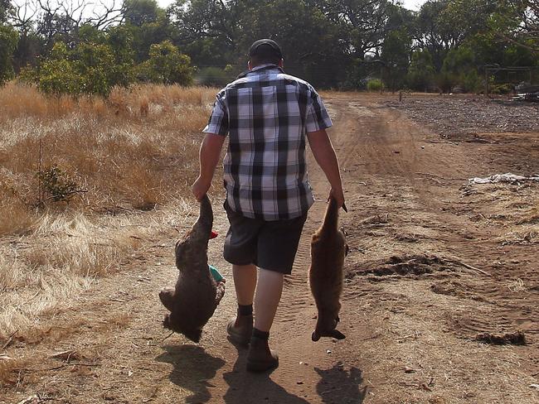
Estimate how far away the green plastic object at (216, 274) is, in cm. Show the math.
Edge pixels: (209, 265), (221, 281)
True size ≈ 15.0 cm
Size in the image = sqrt((221 - 209)^2 + (281 - 265)^2) = 20 px
Focal length ≈ 710 px
Distance = focal length * true size / size in the image = 710 * 15.0 / 20 = 532.5 cm
